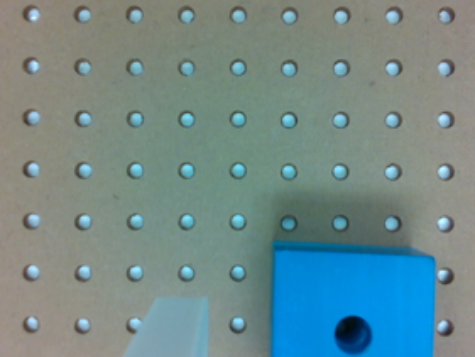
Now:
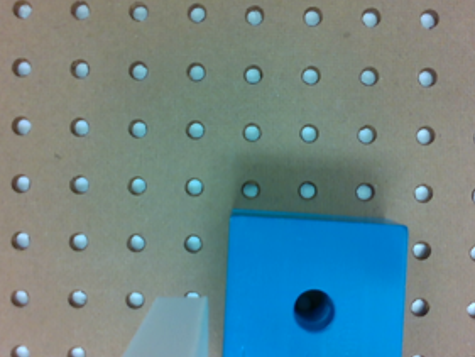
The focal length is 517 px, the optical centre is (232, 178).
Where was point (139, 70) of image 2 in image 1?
[187, 118]
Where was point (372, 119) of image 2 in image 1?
[397, 157]
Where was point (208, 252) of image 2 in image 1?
[251, 281]
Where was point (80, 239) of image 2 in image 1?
[136, 270]
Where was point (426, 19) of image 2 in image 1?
[443, 68]
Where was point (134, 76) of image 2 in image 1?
[182, 124]
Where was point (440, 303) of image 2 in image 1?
[463, 324]
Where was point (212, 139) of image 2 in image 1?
[253, 178]
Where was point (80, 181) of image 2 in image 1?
[135, 218]
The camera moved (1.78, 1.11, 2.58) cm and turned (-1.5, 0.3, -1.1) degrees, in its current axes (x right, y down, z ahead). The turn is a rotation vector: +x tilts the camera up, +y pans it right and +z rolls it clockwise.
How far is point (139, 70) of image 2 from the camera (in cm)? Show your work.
Match in image 1: (187, 118)
Lens distortion: small
With the camera's turn undone = (187, 118) rotated by (1.5, -0.3, 1.1) degrees = (185, 103)
Parallax in x = 185 − 139 = 46 px
Pixels from centre = 185 − 232 = -47 px
Depth = (focal length × move right − pixels from centre × move ahead) / parallax = (517 × 1.78 − (-47) × 2.58) / 46 = (920.26 − (-121.26)) / 46 = 1041.52 / 46 = 22.6 cm
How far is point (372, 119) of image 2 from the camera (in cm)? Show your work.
Match in image 1: (397, 157)
Lens distortion: small
With the camera's turn undone = (397, 157) rotated by (1.5, -0.3, 1.1) degrees = (395, 147)
Parallax in y = 147 − 119 = 28 px
Pixels from centre = 147 − 178 = -31 px
Depth = (focal length × move down − pixels from centre × move ahead) / parallax = (517 × 1.11 − (-31) × 2.58) / 28 = (573.87 − (-79.98)) / 28 = 653.85 / 28 = 23.4 cm
